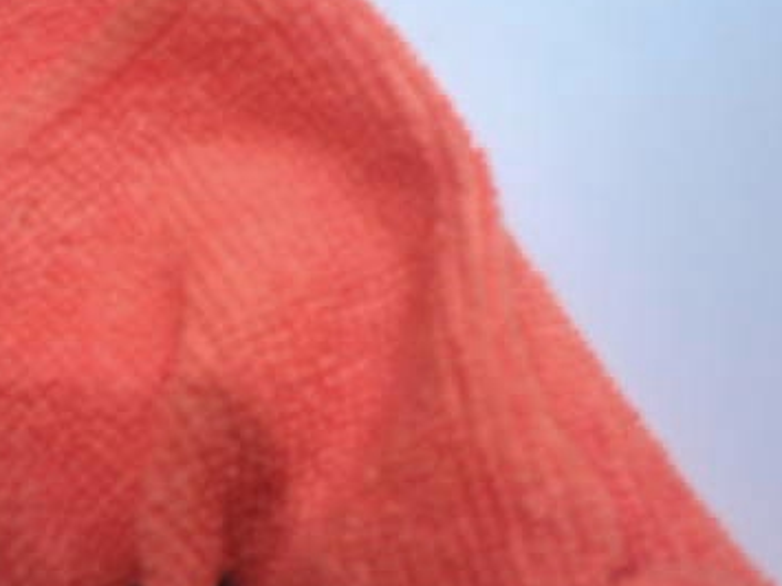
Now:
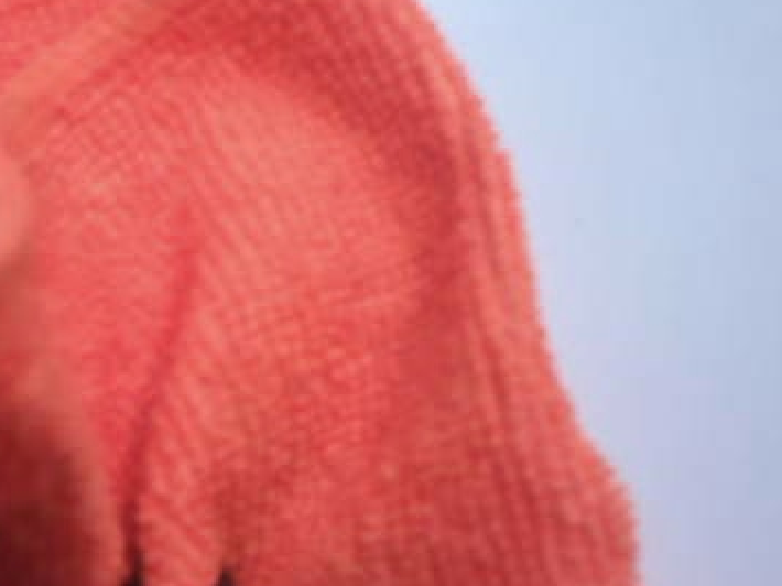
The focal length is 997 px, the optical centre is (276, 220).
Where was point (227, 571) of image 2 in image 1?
moved
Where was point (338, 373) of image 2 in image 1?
moved
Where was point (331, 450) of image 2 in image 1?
moved
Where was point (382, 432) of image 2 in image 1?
moved
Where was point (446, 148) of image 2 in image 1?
moved
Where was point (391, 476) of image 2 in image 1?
moved
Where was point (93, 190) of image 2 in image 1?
moved
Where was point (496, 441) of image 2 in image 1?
moved
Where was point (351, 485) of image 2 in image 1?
moved
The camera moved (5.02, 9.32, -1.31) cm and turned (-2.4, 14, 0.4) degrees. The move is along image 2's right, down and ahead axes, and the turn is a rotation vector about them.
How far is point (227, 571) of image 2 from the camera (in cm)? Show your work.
In image 1: it moved, so can't triangulate
Depth ≈ 10.5 cm
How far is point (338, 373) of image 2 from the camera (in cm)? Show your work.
In image 1: it moved, so can't triangulate
Depth ≈ 12.2 cm
